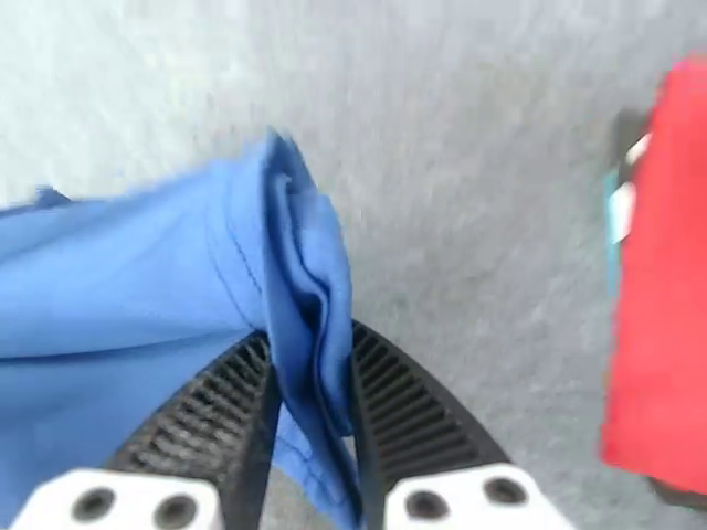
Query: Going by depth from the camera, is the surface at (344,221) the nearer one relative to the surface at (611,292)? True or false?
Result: False
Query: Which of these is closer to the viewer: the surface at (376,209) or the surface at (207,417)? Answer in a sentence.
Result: Comparing the surface at (376,209) and the surface at (207,417), the smaller distance from the camera belongs to the surface at (207,417).
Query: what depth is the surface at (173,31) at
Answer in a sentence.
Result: From the viewpoint of this photo, the surface at (173,31) is 31.4 cm away.
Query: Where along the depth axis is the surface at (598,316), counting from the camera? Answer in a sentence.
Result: The surface at (598,316) appears at a camera distance of 23.6 cm.
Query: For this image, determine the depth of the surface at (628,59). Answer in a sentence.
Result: The camera depth at the surface at (628,59) is 23.5 cm.
